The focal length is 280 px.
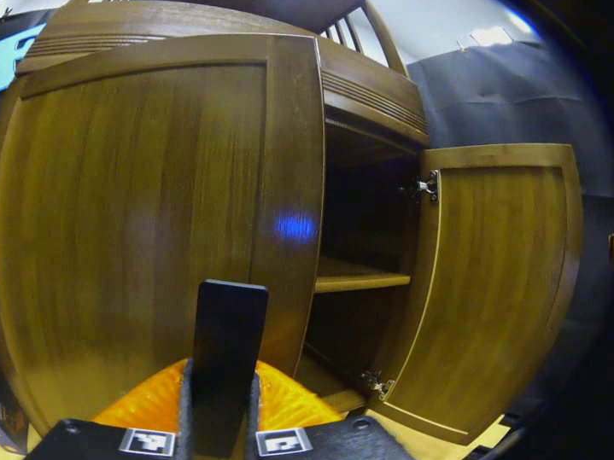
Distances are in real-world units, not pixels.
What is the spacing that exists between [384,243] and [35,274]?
47.7cm

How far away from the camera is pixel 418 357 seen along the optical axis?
362mm

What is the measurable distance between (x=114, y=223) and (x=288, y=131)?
126 mm

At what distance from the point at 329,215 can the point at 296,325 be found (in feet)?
1.57

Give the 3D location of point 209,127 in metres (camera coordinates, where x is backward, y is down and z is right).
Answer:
(-0.147, -0.072, -0.055)

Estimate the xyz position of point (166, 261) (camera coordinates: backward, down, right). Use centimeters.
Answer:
(-14.4, 2.1, -8.1)

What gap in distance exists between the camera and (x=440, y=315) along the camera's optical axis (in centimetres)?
35.4

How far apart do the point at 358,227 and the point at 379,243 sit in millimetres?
72

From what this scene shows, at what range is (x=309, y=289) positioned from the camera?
15.6cm

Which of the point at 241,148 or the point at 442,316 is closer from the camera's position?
the point at 241,148

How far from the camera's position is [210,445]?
9.9 centimetres

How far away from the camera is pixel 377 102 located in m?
0.34

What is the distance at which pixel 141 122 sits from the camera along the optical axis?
138 millimetres

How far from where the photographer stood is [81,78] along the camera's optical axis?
12.3cm

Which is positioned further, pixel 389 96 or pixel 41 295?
pixel 389 96

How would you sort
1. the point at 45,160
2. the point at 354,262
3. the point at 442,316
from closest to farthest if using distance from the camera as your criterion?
the point at 45,160
the point at 442,316
the point at 354,262

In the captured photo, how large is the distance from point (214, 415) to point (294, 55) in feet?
0.82

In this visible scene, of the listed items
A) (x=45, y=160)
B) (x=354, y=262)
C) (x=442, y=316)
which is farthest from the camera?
(x=354, y=262)

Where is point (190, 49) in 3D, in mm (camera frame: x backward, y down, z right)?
(-141, -147, -67)

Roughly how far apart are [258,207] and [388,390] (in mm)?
432

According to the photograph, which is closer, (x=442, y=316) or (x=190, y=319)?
(x=190, y=319)

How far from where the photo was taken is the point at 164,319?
144 millimetres

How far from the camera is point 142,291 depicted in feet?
0.46
